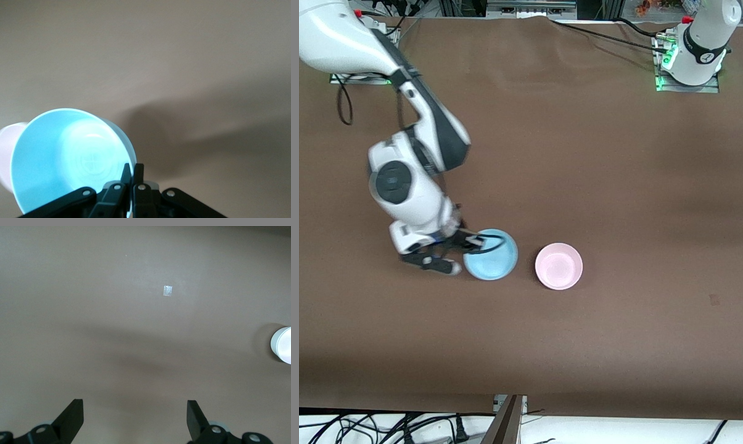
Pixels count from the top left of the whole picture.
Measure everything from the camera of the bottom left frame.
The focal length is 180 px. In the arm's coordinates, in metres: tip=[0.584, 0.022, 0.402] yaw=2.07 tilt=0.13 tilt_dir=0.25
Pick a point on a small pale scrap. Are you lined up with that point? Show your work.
Small pale scrap: pixel (167, 291)
Where the gripper would land: (148, 328)
Gap right in the picture ≈ 0.063 m
Gap up in the picture ≈ 0.115 m
Picture right, in the arm's axes = (cos(yaw), sin(yaw)) = (cos(2.07), sin(2.07)) = (-0.479, 0.878)
Picture up, in the arm's axes = (-sin(yaw), cos(yaw)) = (-0.878, -0.479)
Move = gap right × picture right + gap up × picture up = 0.063 × (-0.479, 0.878) + 0.115 × (-0.878, -0.479) = (-0.131, 0.000) m
Target = tip + move = (0.584, 0.022) + (-0.131, 0.000) = (0.453, 0.022) m
Length of the move = √((-0.131)² + 0.000²) = 0.131 m
Lined up (within 0.02 m)? 0.131 ≥ 0.02, so no
